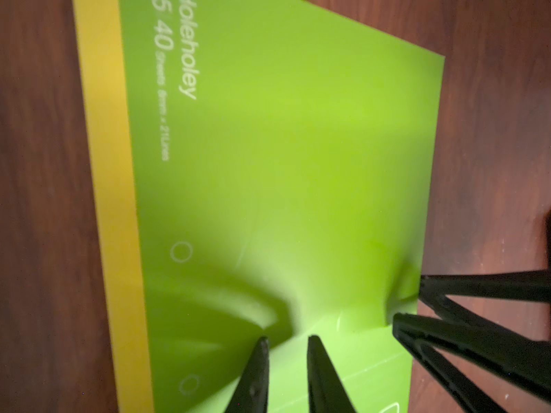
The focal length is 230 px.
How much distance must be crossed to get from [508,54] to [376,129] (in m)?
0.13

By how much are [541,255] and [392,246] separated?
0.700 feet

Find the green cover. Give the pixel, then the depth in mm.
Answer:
(287,161), 93 mm

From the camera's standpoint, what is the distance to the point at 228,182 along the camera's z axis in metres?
0.09

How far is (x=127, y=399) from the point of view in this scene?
0.08 metres

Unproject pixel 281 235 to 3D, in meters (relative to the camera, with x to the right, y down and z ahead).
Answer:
(0.003, 0.011, 0.096)

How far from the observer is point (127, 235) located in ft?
0.24

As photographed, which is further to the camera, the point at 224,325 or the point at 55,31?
the point at 224,325

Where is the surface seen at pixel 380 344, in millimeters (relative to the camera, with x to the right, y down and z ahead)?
(62, 76, 130)

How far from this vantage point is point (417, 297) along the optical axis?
13.9 centimetres

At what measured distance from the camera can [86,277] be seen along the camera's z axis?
0.08m

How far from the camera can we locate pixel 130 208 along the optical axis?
7.4cm

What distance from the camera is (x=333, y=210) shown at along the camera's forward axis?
10.5 cm

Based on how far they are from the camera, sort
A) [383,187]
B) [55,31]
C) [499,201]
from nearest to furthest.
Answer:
[55,31], [383,187], [499,201]

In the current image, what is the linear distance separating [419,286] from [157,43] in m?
0.17

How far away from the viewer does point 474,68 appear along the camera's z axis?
0.14 metres

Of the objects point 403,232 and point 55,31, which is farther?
point 403,232

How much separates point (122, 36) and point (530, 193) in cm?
28.6
